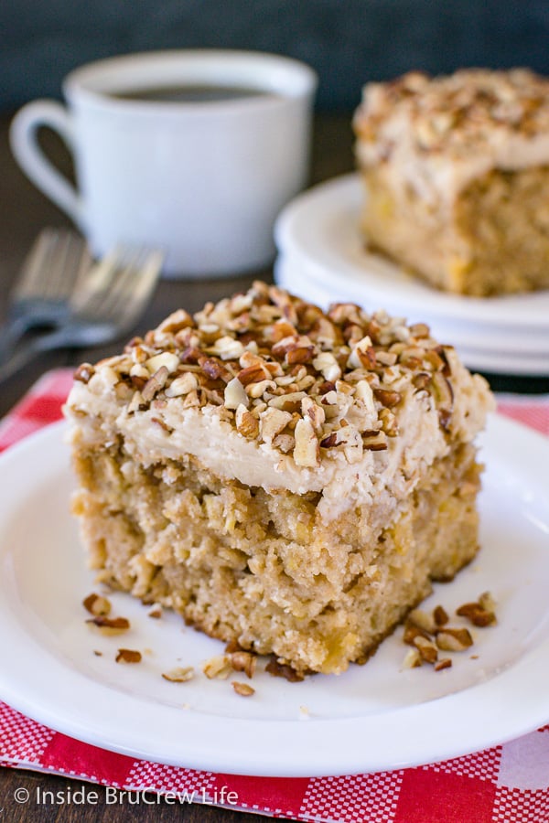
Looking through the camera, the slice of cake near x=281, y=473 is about 0.33 m away.
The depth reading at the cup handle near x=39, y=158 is 0.56 m.
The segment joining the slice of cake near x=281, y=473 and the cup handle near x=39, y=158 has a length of 0.26 m.
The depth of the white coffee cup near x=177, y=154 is 0.52 m.
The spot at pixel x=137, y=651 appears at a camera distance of 0.35 m.
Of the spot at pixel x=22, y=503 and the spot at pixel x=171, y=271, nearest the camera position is the spot at pixel x=22, y=503.
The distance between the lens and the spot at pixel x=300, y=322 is 0.38 m.
